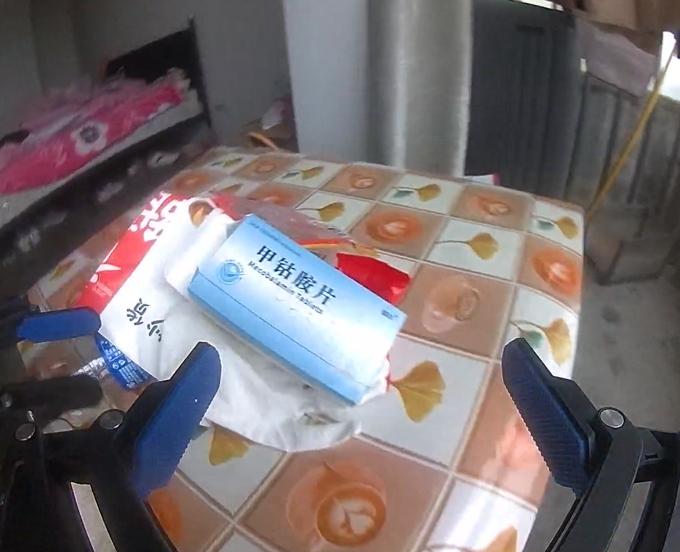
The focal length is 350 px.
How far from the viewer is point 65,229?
4.826 feet

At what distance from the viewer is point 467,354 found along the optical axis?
23.6cm

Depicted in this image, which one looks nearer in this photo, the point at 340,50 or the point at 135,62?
the point at 340,50

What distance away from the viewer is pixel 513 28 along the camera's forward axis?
23.13 inches

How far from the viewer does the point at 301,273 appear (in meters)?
0.208

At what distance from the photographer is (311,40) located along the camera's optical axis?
827mm

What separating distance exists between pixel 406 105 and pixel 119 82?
7.654 ft

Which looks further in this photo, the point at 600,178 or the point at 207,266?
the point at 600,178

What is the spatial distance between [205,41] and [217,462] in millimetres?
2287

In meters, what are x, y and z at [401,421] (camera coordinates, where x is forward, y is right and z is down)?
(0.204, 0.037, 0.092)

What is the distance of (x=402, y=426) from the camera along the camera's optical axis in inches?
7.89

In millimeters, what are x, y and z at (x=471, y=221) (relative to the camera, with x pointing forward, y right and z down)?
(370, 147, -60)

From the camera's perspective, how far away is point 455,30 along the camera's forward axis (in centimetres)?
63.5

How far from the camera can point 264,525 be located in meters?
0.156

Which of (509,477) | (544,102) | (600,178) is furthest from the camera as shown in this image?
(600,178)

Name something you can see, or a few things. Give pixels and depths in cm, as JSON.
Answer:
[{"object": "blue medicine box", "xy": [291, 309], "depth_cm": 19.8}]

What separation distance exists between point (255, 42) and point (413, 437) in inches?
77.20

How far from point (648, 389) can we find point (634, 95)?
905mm
